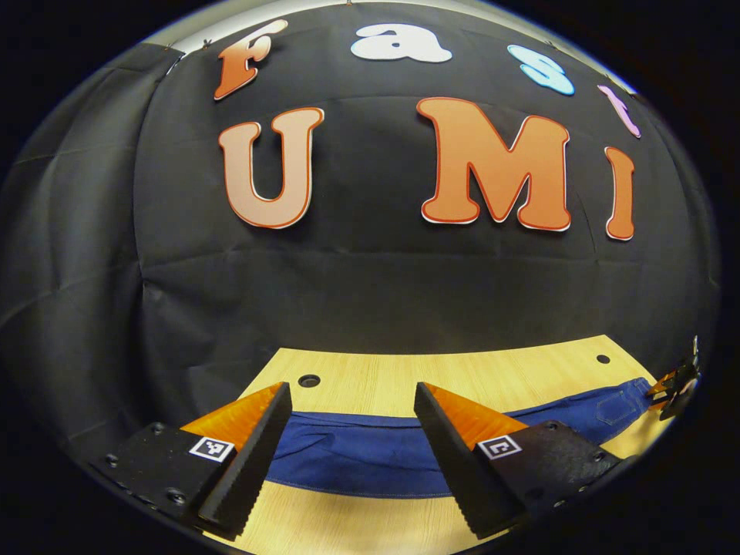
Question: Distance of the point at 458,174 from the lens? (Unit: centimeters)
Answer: 11.9 cm

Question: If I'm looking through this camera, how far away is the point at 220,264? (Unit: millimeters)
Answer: 175 mm

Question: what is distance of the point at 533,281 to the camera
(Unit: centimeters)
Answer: 14.6 cm

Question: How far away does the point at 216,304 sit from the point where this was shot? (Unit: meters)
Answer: 0.184 m

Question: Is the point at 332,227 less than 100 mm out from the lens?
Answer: nope

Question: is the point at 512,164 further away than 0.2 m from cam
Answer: nope

